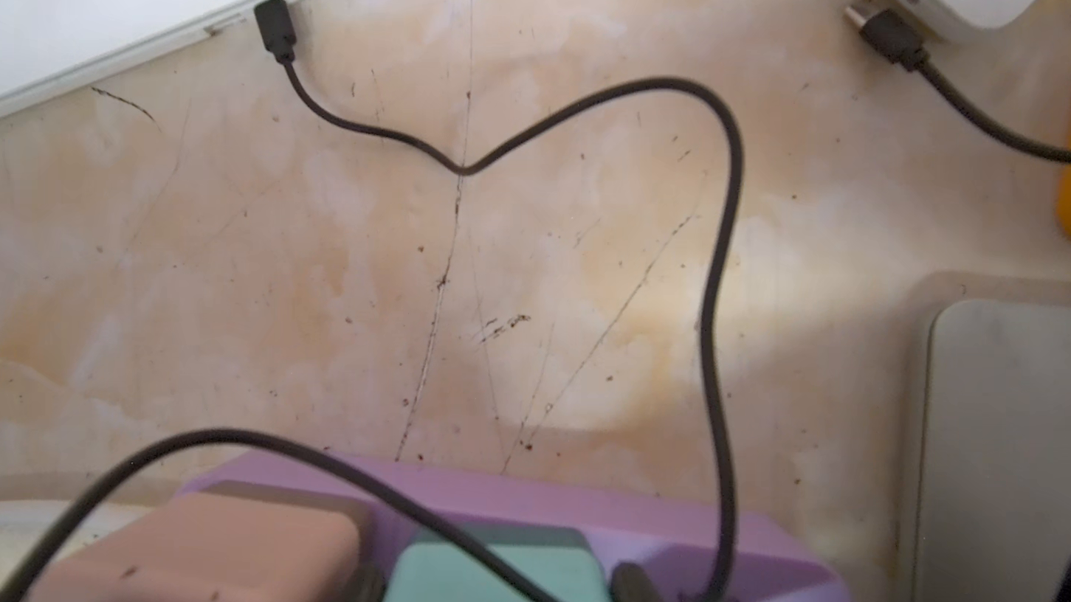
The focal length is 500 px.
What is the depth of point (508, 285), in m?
0.15
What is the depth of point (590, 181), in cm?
14.7
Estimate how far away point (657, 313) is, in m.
0.14
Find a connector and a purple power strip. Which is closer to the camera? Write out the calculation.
Connector: pixel (887, 31), depth ≈ 13.7 cm
Purple power strip: pixel (784, 569), depth ≈ 11.3 cm
Depths: 11.3 < 13.7
Closer to the camera: purple power strip
